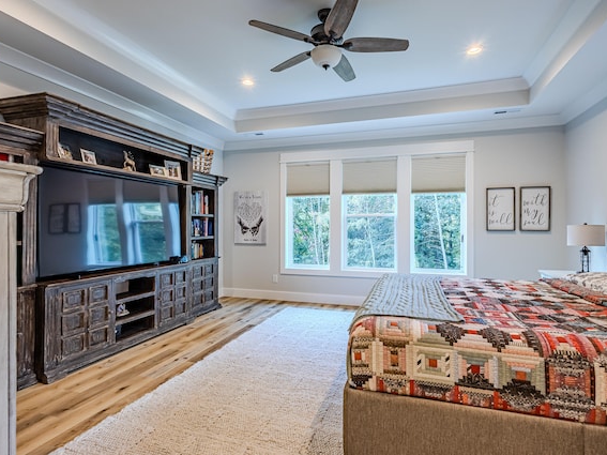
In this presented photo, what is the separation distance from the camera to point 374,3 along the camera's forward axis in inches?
97.5

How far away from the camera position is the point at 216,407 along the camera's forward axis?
2200 mm

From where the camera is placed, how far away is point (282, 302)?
5193 mm

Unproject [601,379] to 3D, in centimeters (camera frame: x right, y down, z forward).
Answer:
(121, 62, 133)

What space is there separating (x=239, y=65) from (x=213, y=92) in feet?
2.69

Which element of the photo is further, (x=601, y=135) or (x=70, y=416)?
(x=601, y=135)

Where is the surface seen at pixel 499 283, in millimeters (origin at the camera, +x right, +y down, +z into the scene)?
(1620, 460, 2732)

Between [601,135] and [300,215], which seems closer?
[601,135]

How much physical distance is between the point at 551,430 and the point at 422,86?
355 centimetres

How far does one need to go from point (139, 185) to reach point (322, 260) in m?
2.83

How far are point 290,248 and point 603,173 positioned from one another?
3947 millimetres

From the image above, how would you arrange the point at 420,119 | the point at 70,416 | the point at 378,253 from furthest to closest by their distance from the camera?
the point at 378,253 > the point at 420,119 > the point at 70,416

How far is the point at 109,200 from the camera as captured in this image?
125 inches

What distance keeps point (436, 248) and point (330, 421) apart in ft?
10.8

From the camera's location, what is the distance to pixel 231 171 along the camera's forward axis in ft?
18.5

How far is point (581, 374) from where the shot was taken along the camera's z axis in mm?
1353

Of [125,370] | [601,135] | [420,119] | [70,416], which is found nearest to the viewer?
[70,416]

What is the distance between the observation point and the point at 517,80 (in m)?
3.65

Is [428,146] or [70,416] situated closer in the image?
[70,416]

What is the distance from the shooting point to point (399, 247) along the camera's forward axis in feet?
15.7

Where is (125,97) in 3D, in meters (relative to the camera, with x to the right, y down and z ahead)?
(-1.91, -1.40, 3.67)

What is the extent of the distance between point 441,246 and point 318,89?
271 cm

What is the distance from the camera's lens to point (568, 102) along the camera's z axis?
11.9 feet
